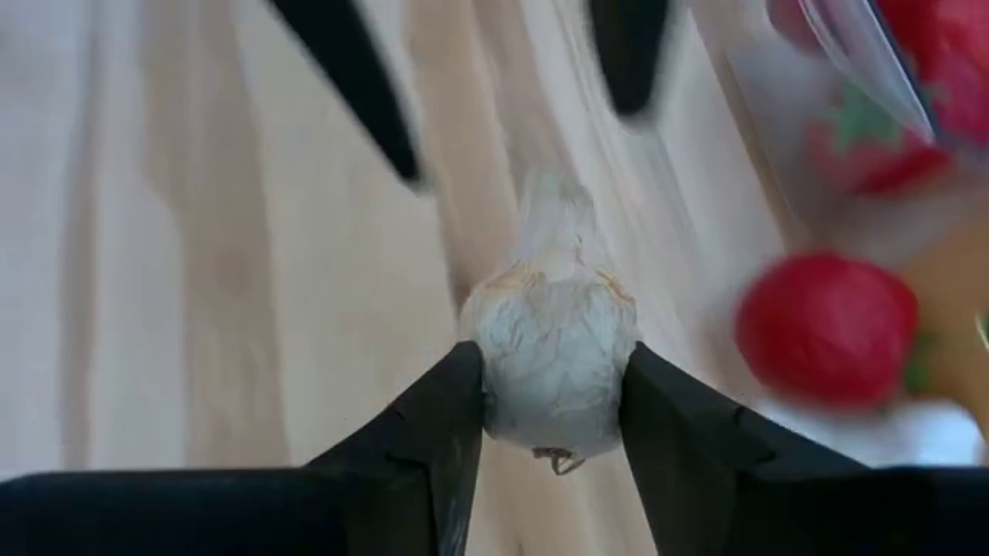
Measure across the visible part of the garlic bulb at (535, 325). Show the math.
Physical size ~ 3.3 cm
Edge pixels: (476, 342), (633, 299)
Apparent size = sqrt((633 - 476)**2 + (342 - 299)**2) = 163 px
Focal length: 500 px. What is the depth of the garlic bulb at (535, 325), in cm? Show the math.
Distance from the camera = focal length * physical size / apparent size = 500 * 3.3 / 163 = 10.1 cm
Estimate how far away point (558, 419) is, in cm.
9.2
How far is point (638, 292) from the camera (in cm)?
25.2
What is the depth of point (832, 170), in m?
0.234
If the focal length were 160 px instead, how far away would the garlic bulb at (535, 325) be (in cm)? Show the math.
Distance from the camera = focal length * physical size / apparent size = 160 * 3.3 / 163 = 3.2 cm
